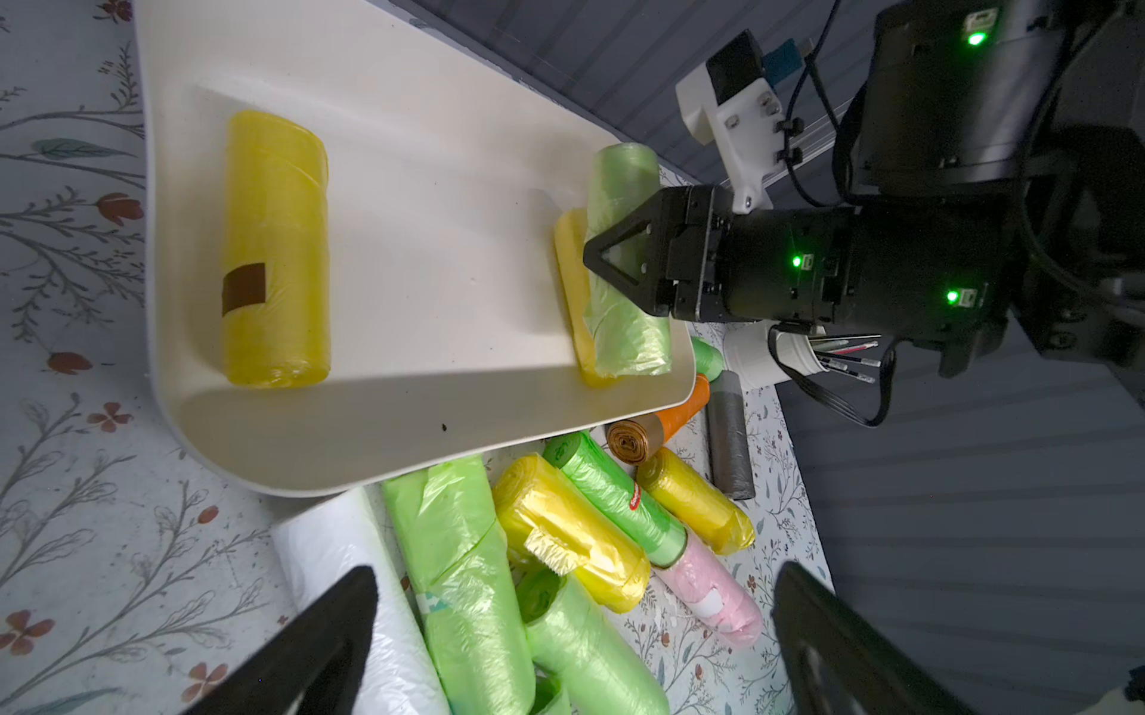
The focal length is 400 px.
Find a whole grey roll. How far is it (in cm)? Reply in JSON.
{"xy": [729, 455], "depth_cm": 47.0}
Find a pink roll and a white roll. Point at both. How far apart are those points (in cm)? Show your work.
Pink roll: pixel (698, 577), depth ≈ 34.6 cm
White roll: pixel (331, 540), depth ≈ 18.0 cm
Offset across the image ≈ 23.9 cm
Depth offset = 34.6 - 18.0 = 16.6 cm
Total distance = sqrt(offset across the image^2 + depth offset^2) = sqrt(23.9^2 + 16.6^2) = 29.1 cm
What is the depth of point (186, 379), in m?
0.193
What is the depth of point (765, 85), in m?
0.212
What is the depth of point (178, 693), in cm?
16.7
